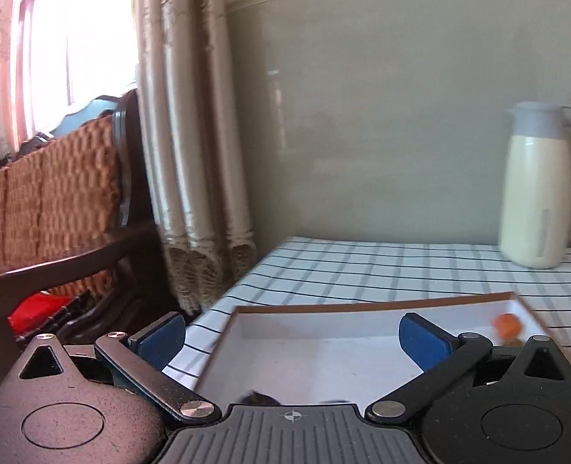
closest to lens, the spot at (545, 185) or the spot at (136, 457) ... spot at (136, 457)
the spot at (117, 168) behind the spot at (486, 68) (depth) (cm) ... 23.3
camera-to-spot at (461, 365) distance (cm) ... 7.3
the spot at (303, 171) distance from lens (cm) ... 66.5
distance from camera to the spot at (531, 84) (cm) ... 42.8
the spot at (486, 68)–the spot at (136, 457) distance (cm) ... 66.6
